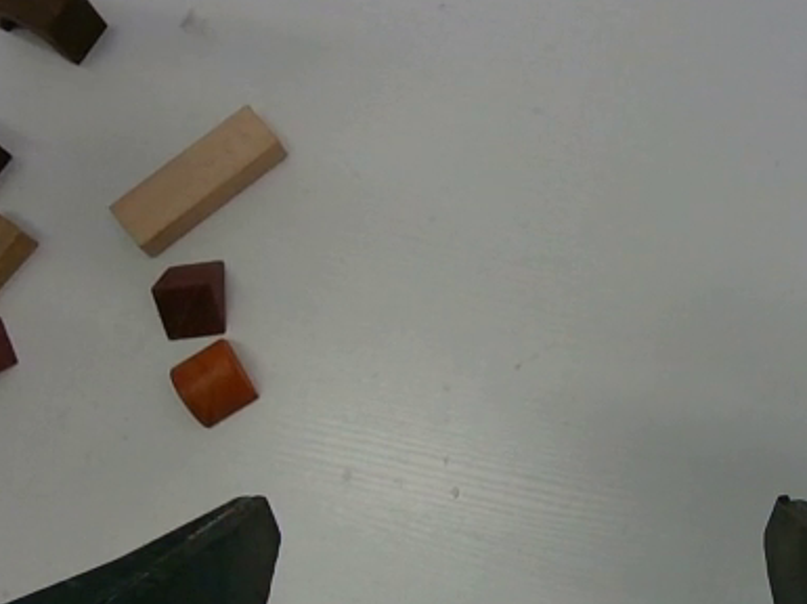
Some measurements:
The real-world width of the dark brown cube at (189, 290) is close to 3.3 centimetres.
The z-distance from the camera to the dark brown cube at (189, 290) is 39.7 centimetres.
